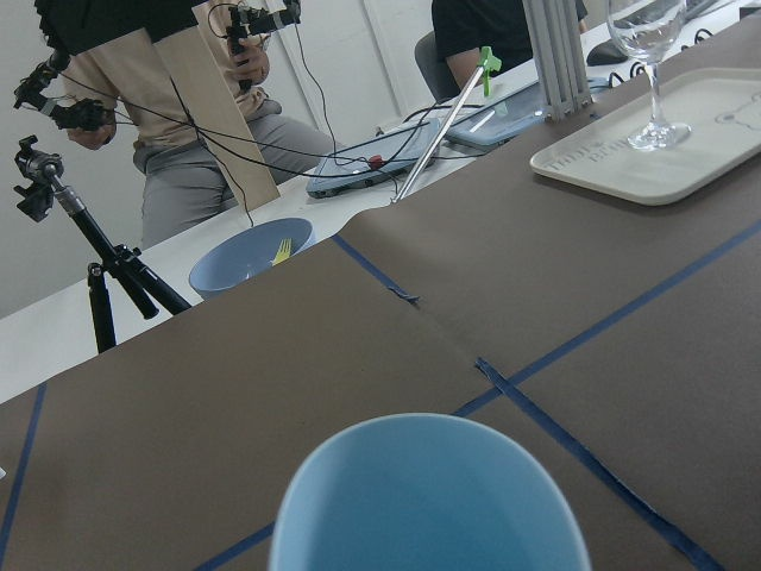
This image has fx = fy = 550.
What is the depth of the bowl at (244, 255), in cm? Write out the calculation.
Real size: about 19.3 cm
Edge pixels: (191, 282), (310, 223)
Size in pixels = sqrt((310 - 191)^2 + (282 - 223)^2) = 133 px
Depth = focal length * real size / size in pixels = 550 * 19.3 / 133 = 79.8 cm
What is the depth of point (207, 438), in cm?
47.7
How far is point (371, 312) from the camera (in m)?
0.554
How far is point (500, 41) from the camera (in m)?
1.645
